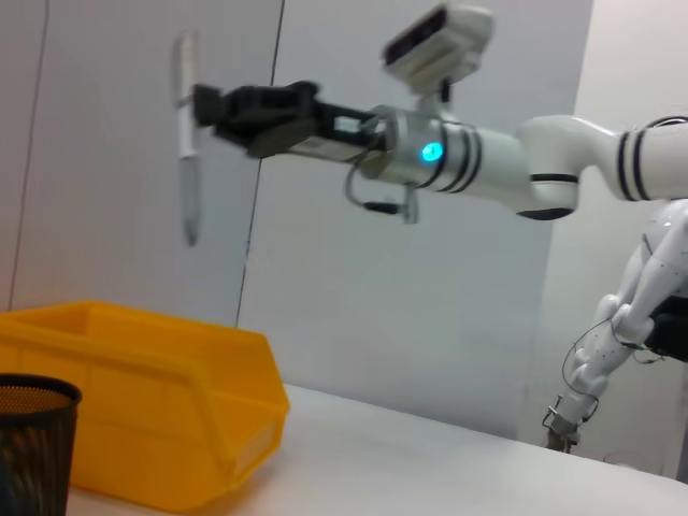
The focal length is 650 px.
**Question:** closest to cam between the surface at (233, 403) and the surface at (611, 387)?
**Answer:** surface at (233, 403)

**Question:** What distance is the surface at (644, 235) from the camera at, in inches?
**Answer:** 79.8

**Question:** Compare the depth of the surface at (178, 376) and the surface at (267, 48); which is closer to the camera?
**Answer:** surface at (178, 376)

